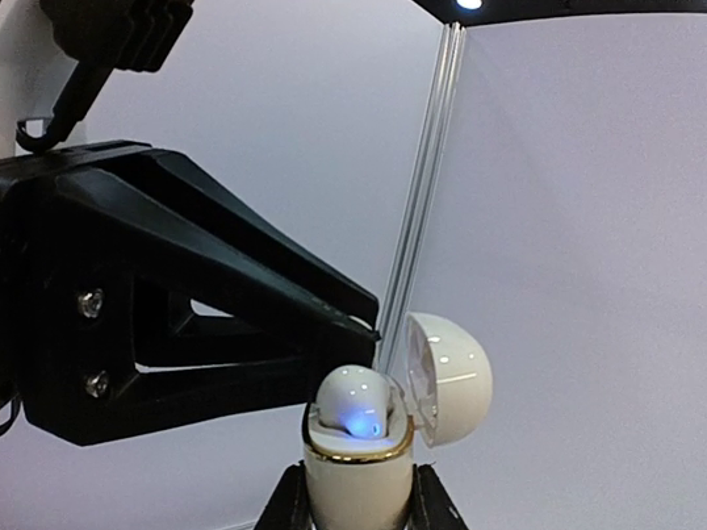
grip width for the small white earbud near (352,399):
1.4 cm.
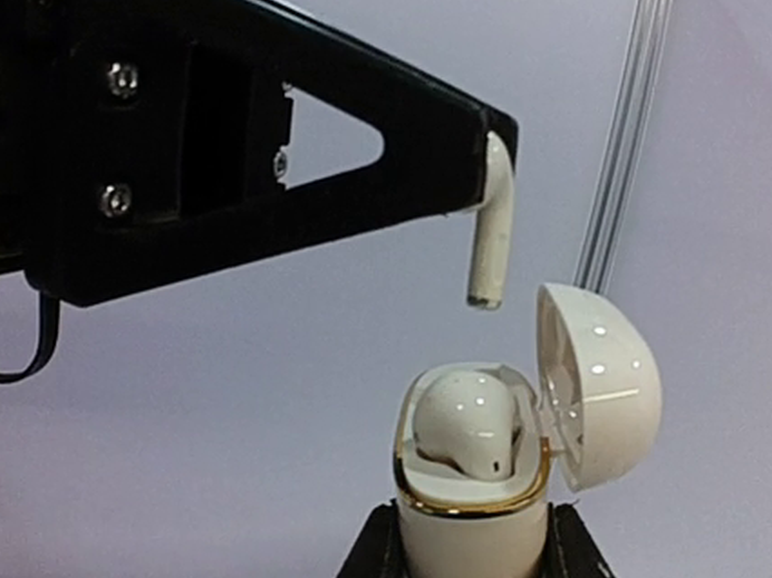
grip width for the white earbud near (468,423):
1.4 cm.
